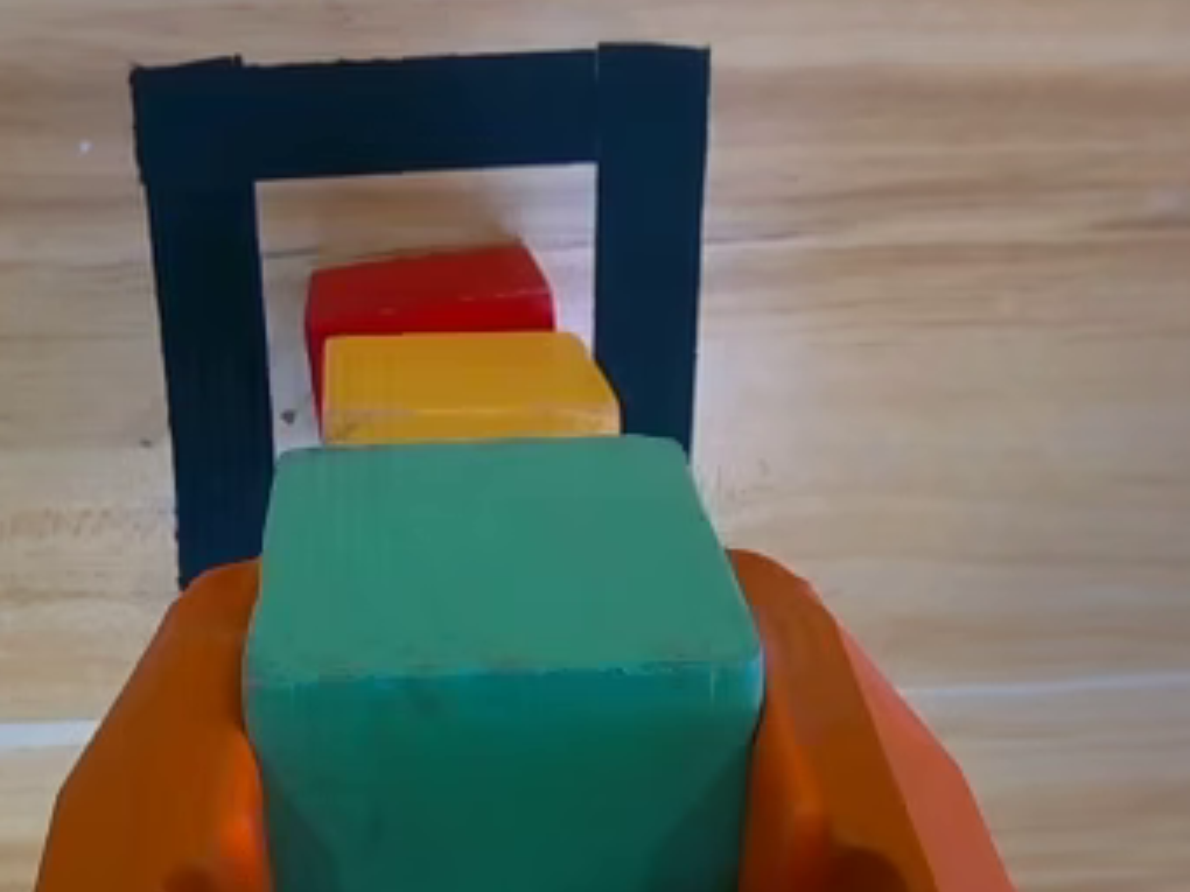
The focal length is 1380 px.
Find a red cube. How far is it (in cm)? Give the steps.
Location: (477, 292)
Endpoints: (309, 342), (538, 265)
Size in pixels = √((538 - 309)² + (342 - 265)²) = 242 px
Physical size ≈ 4.4 cm
Depth = focal length · physical size / size in pixels = 1380 · 4.4 / 242 = 25.1 cm
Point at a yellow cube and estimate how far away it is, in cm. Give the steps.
Location: (397, 390)
Endpoints: (325, 391), (605, 381)
Size in pixels = √((605 - 325)² + (391 - 381)²) = 280 px
Physical size ≈ 3.8 cm
Depth = focal length · physical size / size in pixels = 1380 · 3.8 / 280 = 18.7 cm
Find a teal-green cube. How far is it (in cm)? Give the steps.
Location: (498, 641)
Endpoints: (246, 710), (760, 694)
Size in pixels = √((760 - 246)² + (710 - 694)²) = 514 px
Physical size ≈ 4.1 cm
Depth = focal length · physical size / size in pixels = 1380 · 4.1 / 514 = 11.0 cm
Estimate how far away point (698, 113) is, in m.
0.248
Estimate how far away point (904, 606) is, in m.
0.285
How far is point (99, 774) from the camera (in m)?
0.109
